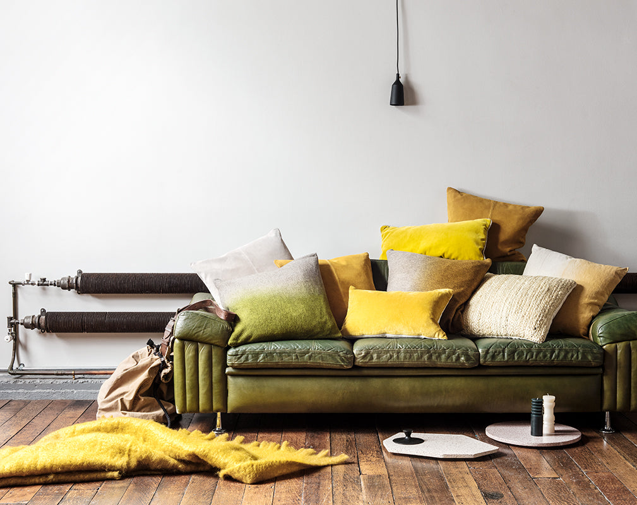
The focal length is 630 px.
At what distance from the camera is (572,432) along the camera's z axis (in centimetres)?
308

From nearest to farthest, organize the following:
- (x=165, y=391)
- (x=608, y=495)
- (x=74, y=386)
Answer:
(x=608, y=495)
(x=165, y=391)
(x=74, y=386)

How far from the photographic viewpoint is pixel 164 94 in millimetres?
4043

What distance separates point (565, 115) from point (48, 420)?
359 cm

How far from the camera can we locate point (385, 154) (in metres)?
4.09

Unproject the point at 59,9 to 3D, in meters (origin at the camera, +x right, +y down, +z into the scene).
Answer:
(-1.65, -1.54, 4.00)

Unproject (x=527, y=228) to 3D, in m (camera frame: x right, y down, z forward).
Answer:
(1.31, -0.15, 3.95)

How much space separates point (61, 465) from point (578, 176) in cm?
341

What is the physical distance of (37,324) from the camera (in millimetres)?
4016

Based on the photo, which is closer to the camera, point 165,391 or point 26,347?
point 165,391

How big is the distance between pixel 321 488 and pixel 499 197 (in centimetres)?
237

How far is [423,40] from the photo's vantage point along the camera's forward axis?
4.03 metres

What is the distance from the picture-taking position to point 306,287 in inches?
132

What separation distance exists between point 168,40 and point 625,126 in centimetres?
299

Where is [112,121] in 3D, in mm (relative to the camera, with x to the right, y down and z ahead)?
(-1322, -841, 4055)

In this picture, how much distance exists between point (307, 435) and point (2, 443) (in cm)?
145

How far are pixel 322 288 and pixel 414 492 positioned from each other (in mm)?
1270

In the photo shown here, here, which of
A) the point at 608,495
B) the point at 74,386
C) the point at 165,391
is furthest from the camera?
the point at 74,386

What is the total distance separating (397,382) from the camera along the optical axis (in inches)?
123

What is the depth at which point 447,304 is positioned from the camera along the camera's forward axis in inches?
135

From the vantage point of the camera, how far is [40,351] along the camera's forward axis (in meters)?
4.10

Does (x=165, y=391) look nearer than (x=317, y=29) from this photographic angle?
Yes

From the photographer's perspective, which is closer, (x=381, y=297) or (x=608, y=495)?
(x=608, y=495)
